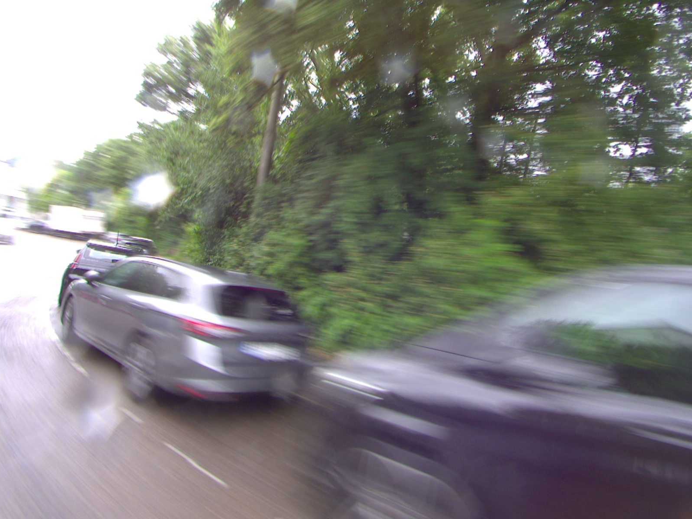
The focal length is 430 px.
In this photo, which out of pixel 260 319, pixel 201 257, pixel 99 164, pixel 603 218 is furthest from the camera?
pixel 99 164

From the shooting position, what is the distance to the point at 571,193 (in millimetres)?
6003

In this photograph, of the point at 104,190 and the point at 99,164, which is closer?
the point at 104,190

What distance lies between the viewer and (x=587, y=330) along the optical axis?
2189 millimetres

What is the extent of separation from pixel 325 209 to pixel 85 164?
2973 inches

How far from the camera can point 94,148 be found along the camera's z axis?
6832cm

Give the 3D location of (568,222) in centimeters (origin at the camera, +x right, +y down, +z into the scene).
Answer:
(328, -53, 630)

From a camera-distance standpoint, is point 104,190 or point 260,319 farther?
point 104,190

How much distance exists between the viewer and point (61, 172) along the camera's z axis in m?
76.3

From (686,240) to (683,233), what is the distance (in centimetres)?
16

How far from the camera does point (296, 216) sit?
10.3 m

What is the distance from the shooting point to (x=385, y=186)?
26.7 ft

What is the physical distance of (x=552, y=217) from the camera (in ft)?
20.2

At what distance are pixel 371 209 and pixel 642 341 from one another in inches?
274

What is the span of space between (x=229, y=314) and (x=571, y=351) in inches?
123

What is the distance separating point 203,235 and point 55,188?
274 feet

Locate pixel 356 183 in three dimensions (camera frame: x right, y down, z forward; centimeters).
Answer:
(19, -136, 800)

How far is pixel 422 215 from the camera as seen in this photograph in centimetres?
953

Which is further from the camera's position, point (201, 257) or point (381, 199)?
point (201, 257)

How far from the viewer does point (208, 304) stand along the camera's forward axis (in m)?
4.16

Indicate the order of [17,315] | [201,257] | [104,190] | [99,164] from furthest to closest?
1. [99,164]
2. [104,190]
3. [201,257]
4. [17,315]

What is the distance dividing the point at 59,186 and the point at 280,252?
3343 inches

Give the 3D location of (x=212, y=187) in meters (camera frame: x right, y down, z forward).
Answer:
(-3.42, -1.78, 11.00)
